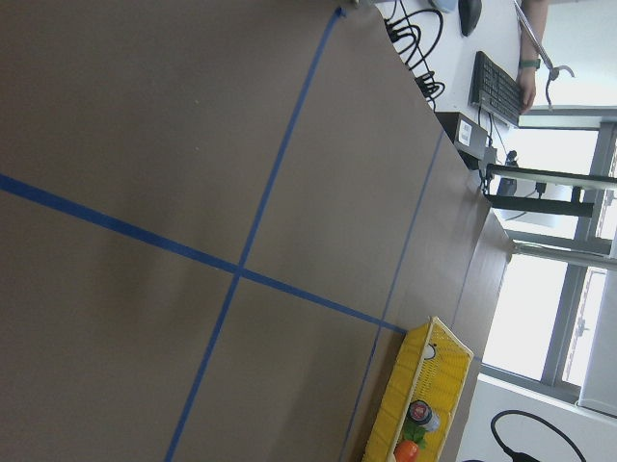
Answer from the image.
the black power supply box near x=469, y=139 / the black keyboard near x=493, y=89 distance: 0.296 metres
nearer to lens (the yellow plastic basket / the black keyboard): the yellow plastic basket
